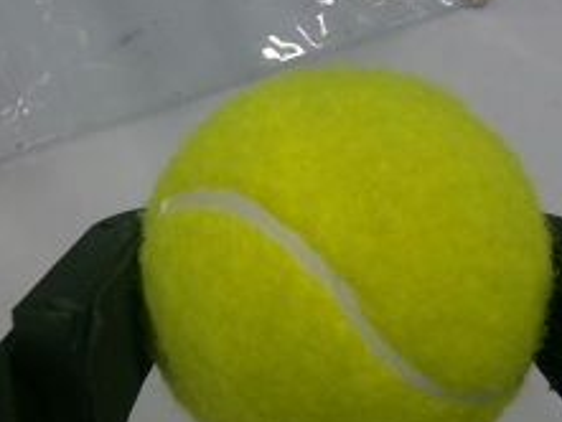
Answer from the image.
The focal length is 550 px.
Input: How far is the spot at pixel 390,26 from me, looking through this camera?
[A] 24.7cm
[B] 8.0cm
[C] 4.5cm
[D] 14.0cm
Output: A
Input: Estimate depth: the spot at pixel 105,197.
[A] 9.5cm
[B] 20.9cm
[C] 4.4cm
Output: B
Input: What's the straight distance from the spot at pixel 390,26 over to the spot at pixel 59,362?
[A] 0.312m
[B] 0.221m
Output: B
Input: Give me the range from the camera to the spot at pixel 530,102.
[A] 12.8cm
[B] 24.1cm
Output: B
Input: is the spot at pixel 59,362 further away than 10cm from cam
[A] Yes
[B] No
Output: B
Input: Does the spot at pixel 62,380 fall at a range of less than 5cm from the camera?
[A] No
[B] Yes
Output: A
